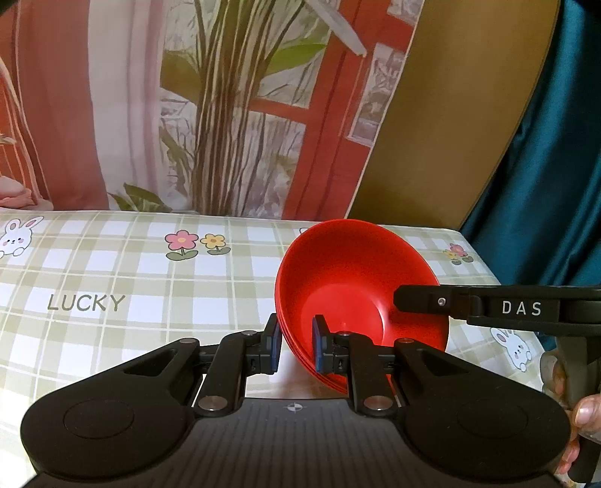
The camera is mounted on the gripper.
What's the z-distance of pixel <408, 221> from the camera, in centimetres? 55.1 centimetres
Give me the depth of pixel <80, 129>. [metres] 0.255 metres
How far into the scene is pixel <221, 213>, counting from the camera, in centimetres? 42.2 centimetres
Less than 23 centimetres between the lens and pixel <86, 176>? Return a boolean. false
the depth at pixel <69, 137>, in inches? 10.1 inches
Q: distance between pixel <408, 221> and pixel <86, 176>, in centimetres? 59.0 centimetres
